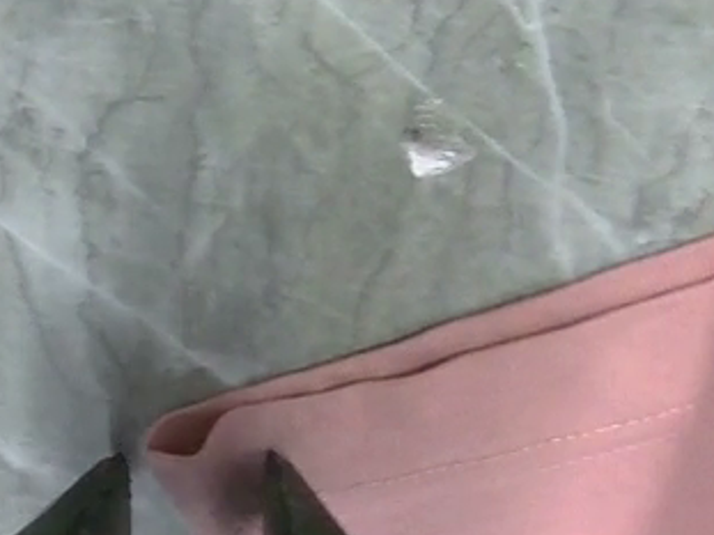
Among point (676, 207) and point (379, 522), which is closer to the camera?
point (676, 207)

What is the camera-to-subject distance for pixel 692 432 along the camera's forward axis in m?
0.15

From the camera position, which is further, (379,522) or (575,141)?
(379,522)

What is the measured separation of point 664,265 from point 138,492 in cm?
8.9

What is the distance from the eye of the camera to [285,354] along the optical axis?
0.14 m

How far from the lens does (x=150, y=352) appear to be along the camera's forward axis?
0.444ft

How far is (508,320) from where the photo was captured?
13.6 centimetres

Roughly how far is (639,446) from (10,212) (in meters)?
0.10

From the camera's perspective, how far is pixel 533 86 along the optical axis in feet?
0.40

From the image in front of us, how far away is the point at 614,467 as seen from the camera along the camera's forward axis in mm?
150

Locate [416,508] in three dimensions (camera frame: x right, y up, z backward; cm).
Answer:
(1.0, -4.1, -15.2)

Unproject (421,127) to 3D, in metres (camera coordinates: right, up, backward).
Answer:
(0.008, 0.018, -0.122)

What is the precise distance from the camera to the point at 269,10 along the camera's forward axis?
11.4 cm

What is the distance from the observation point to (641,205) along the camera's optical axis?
13.0 centimetres

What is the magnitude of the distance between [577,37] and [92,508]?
8.5 centimetres

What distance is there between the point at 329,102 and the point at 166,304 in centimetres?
3.8

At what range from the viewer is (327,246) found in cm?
12.9

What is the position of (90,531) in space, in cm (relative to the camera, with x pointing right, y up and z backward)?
(-3.2, -3.2, -10.5)

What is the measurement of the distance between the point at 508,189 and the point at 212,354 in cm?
4.9

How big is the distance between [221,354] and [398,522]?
0.04 metres
